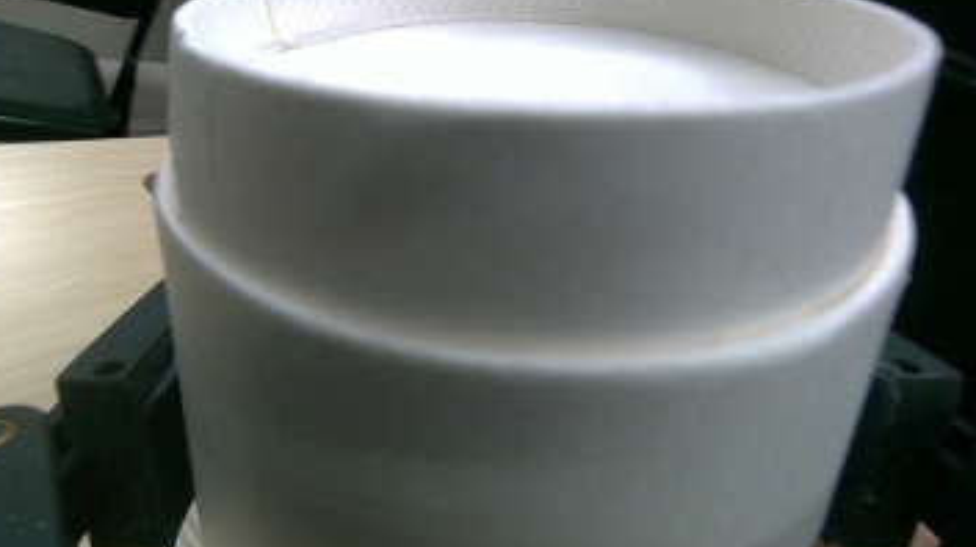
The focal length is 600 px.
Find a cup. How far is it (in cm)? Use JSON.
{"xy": [535, 280], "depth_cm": 4.3}
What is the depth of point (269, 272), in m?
0.050
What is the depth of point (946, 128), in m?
0.867
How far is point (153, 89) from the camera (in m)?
1.734
